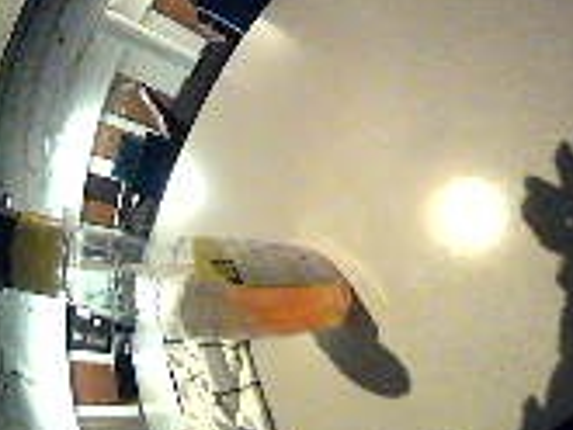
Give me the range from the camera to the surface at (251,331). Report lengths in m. 0.133
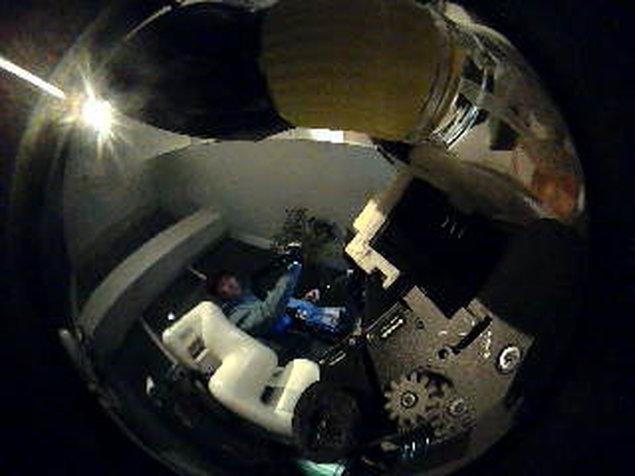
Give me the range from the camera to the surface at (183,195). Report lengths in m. 2.839
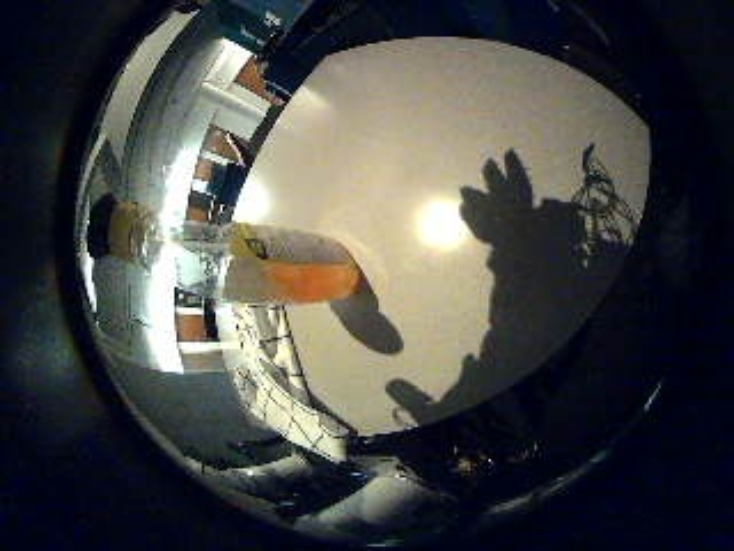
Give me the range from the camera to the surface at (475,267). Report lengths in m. 0.104
